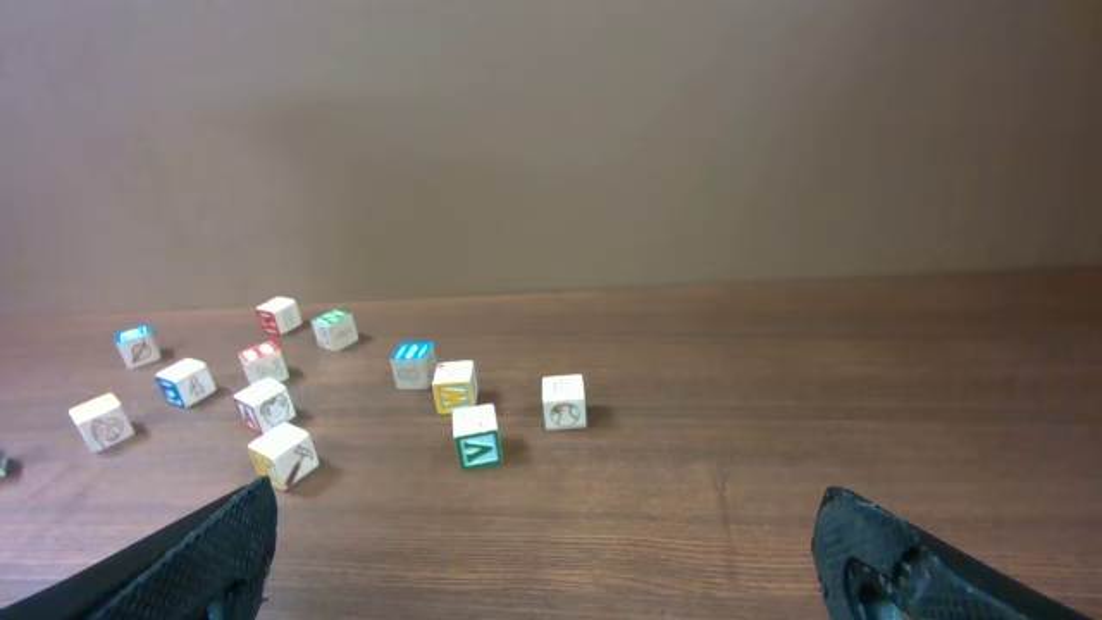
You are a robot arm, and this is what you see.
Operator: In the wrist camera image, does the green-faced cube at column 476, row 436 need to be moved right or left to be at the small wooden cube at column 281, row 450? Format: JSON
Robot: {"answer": "left"}
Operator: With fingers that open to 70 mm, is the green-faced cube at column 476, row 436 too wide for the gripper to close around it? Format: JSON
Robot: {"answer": false}
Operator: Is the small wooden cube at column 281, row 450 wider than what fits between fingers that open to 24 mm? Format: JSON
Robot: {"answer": true}
